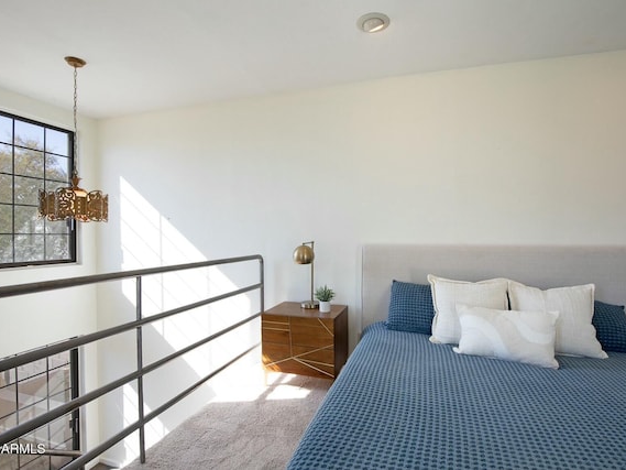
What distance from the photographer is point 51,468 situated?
3103 mm

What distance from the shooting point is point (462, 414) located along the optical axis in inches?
47.3

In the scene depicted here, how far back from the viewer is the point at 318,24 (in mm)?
1969

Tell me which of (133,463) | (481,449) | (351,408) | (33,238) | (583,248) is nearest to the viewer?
(481,449)

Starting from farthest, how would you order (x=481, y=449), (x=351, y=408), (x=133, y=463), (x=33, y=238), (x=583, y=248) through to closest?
1. (x=33, y=238)
2. (x=583, y=248)
3. (x=133, y=463)
4. (x=351, y=408)
5. (x=481, y=449)

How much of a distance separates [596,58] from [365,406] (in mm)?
2706

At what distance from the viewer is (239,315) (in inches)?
121

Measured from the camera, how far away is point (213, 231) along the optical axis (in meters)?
3.17

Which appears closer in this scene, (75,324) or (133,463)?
(133,463)

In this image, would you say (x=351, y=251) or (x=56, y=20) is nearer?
(x=56, y=20)

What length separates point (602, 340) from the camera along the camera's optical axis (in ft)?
6.21

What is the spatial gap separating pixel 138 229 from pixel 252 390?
80.5 inches

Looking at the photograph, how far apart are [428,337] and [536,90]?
1887 millimetres

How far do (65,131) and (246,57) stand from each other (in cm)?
230

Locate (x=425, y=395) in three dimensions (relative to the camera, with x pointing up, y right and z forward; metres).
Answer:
(-0.64, 0.45, 1.33)

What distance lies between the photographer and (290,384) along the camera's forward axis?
8.16 ft

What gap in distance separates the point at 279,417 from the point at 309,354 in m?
0.47

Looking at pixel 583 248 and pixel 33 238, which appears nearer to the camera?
pixel 583 248

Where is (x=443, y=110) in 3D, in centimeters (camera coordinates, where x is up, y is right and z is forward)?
(95, 100, 254)

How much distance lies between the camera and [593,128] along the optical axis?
226cm

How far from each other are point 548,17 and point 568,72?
62 centimetres

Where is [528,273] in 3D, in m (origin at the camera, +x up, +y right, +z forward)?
(-0.27, 1.50, 2.30)

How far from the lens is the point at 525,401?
1.29 meters
